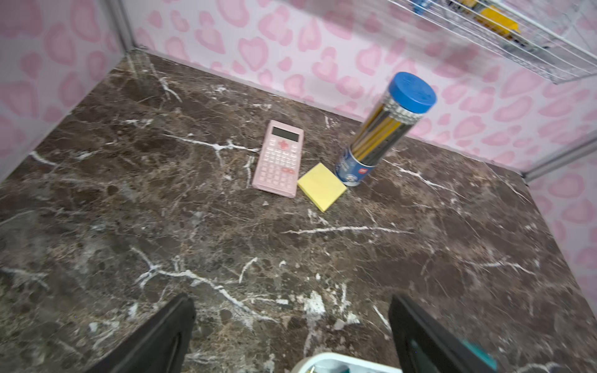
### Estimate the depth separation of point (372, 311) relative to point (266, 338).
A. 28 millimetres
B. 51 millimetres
B

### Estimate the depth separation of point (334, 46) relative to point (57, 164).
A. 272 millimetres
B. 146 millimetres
B

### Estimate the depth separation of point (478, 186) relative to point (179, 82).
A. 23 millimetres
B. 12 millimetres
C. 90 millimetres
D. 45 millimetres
C

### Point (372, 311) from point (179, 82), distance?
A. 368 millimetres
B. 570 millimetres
B

